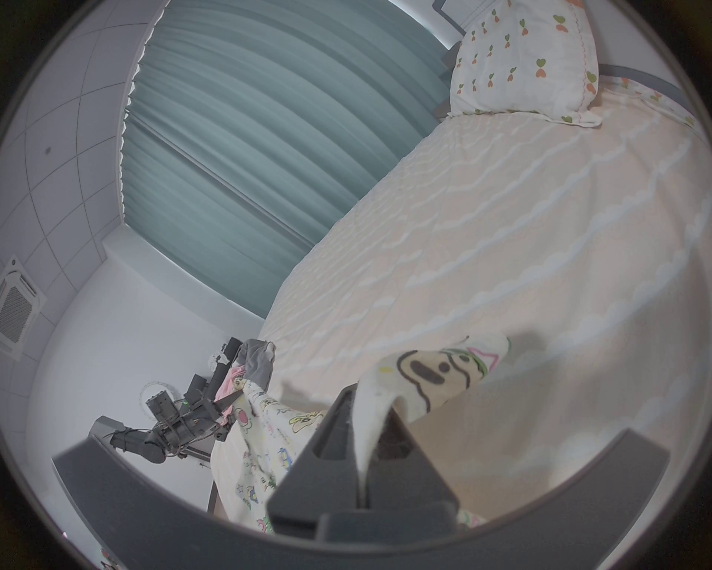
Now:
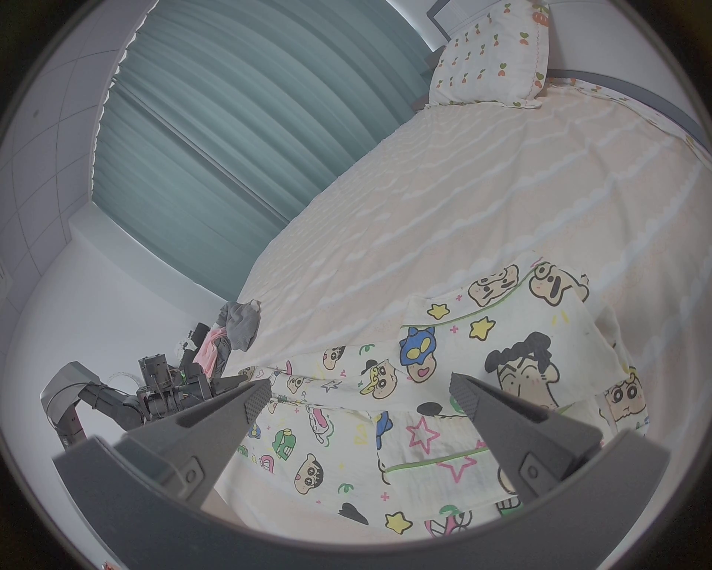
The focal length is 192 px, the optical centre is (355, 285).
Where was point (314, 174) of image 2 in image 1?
[334, 196]
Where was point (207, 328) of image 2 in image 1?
[237, 347]
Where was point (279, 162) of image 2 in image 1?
[298, 186]
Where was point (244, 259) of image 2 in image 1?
[273, 279]
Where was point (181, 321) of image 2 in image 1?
[215, 336]
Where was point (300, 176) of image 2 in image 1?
[320, 199]
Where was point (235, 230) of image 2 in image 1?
[262, 252]
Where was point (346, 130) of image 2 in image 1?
[364, 147]
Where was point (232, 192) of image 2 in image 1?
[255, 217]
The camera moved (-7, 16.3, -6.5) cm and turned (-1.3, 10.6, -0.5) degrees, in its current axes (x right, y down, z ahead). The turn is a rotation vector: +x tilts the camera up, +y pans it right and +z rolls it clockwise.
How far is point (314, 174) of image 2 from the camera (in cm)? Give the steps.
Match in image 1: (334, 196)
Lens distortion: too large to triangulate
Depth by eye: about 131.6 cm
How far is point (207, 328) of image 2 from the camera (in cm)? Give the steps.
Match in image 1: (237, 347)
Lens distortion: too large to triangulate
Depth by eye: about 201.5 cm
